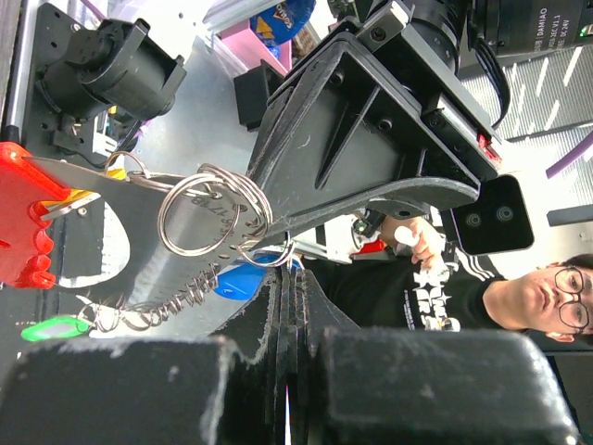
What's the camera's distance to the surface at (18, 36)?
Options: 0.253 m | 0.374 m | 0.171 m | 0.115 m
0.374 m
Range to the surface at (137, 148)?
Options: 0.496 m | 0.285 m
0.496 m
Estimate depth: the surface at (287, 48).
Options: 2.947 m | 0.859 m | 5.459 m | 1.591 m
0.859 m
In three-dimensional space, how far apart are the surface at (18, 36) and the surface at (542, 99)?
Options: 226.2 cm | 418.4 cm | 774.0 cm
418.4 cm
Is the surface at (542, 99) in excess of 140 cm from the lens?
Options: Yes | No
Yes
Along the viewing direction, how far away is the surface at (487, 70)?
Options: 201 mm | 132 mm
201 mm
